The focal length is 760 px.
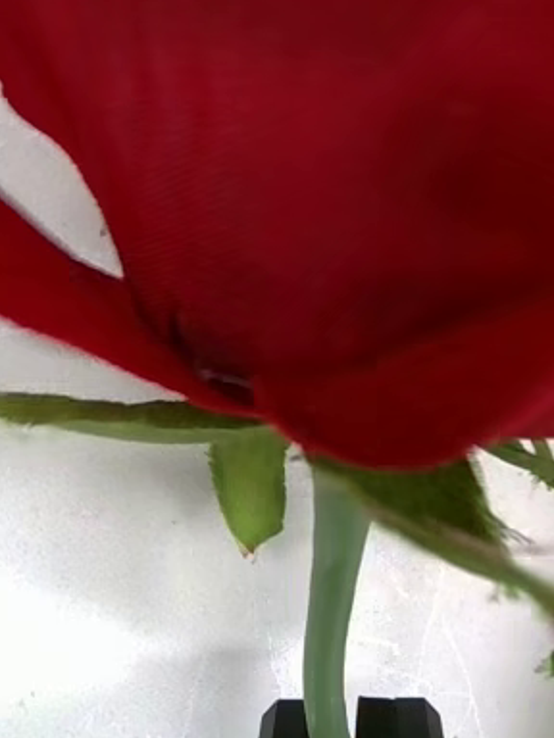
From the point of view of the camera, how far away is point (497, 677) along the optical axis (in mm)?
121

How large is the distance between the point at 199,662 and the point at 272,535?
2.3 cm

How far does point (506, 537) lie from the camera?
0.371 ft

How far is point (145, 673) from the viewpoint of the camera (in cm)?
10.9

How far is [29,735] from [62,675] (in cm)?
1.0

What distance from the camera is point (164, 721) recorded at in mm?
111

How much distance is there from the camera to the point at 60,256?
0.089 meters

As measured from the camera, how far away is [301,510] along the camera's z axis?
0.336ft

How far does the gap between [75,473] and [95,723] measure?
3.8 centimetres

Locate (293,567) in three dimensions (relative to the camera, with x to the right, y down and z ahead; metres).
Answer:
(0.002, 0.028, 0.107)

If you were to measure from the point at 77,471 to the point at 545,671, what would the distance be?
0.082 metres

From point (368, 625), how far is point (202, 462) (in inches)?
1.50

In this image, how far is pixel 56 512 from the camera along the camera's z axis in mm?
100

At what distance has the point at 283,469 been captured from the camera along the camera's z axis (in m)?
0.099

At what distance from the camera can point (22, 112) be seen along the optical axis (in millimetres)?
85

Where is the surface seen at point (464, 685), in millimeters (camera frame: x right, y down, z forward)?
(30, 51, 120)

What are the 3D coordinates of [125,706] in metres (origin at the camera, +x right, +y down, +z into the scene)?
(-0.021, 0.048, 0.110)
